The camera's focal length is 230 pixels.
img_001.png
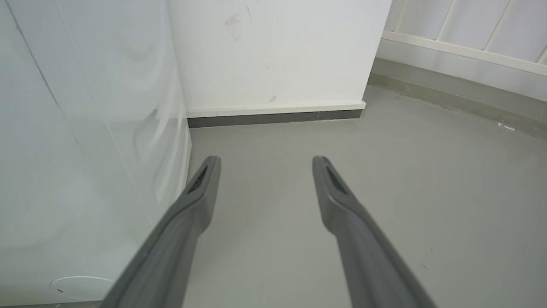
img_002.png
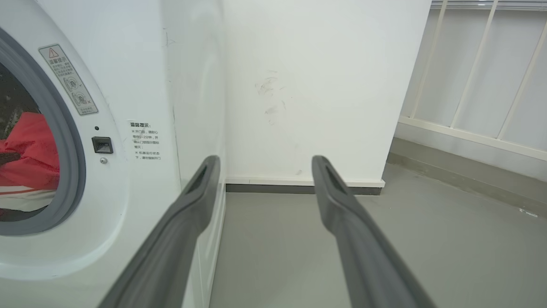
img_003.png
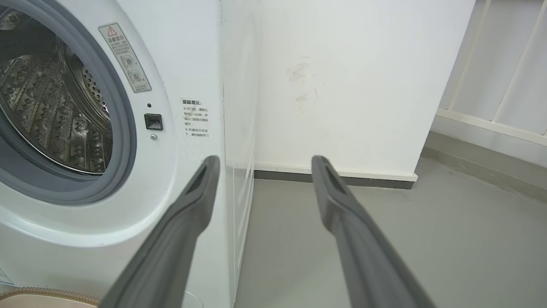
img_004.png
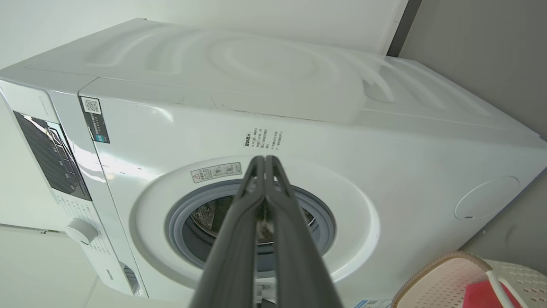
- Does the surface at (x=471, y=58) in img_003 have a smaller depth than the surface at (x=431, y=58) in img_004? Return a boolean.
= false
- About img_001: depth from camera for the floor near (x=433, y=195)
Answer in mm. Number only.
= 695
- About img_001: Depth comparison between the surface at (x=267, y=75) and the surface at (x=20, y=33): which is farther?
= surface at (x=267, y=75)
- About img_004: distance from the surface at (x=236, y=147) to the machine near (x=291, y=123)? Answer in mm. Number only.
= 82
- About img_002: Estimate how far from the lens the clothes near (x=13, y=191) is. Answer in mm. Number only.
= 314
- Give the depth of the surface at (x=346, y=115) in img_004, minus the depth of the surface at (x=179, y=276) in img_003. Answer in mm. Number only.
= 264
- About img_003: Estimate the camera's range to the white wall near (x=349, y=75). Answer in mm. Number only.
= 838
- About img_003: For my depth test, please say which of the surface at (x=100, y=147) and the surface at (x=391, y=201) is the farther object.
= surface at (x=391, y=201)
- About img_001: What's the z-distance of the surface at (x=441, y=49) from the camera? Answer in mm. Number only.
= 1271
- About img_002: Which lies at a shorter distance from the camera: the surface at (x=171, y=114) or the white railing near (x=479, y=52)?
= surface at (x=171, y=114)
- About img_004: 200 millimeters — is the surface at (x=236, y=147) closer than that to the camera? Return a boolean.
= false
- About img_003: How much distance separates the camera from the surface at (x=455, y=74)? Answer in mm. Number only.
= 1310
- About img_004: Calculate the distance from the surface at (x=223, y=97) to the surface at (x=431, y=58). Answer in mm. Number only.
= 694
